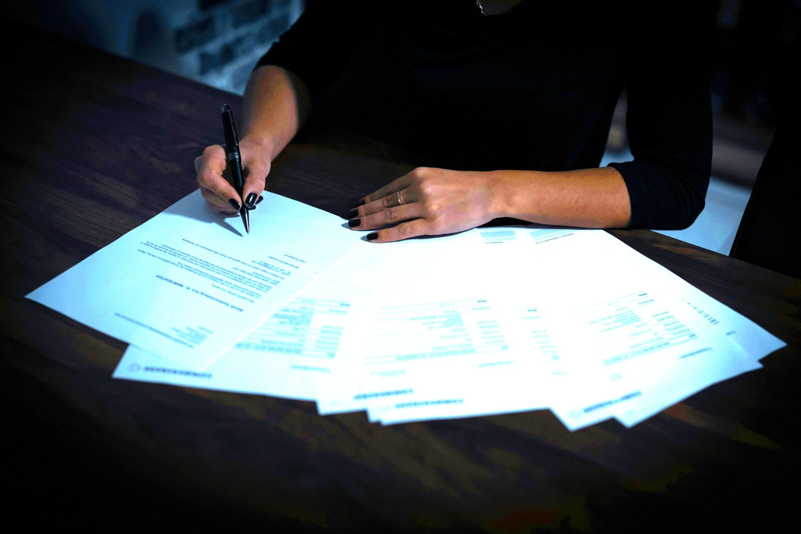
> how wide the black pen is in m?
0.013 metres
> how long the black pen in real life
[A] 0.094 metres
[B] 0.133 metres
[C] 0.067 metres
[B]
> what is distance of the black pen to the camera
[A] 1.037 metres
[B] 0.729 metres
[B]
